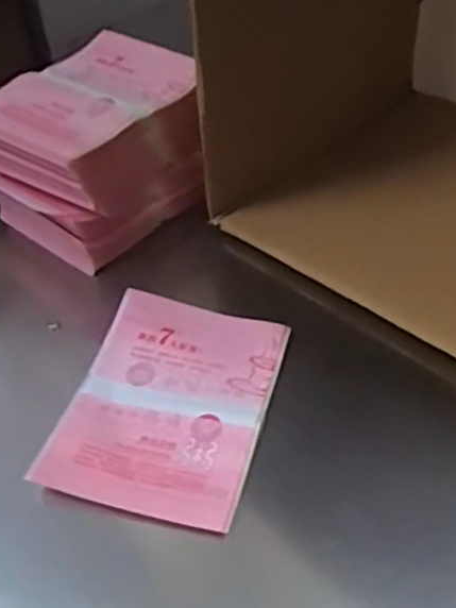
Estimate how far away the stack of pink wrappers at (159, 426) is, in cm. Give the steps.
Edge pixels: (195, 306), (129, 513)
Actual size ≈ 14.4 cm
Size in pixels = √((195 − 129)² + (513 − 306)²) = 217 px
Focal length ≈ 680 px
Depth = focal length × actual size ÷ size in pixels = 680 × 14.4 ÷ 217 = 45.1 cm
